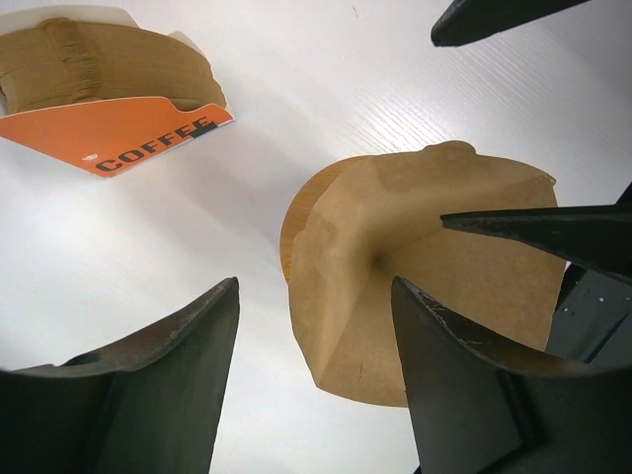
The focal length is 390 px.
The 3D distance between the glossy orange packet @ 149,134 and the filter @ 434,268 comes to 24 centimetres.
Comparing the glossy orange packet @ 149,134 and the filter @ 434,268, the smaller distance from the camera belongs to the filter.
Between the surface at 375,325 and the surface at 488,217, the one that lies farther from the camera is the surface at 375,325.
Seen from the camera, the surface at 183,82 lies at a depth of 29 centimetres.
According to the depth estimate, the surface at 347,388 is 16 centimetres from the camera.
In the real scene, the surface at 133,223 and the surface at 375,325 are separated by 26 centimetres, point to point.
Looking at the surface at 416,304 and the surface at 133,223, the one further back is the surface at 133,223.
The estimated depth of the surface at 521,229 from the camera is 11 centimetres.
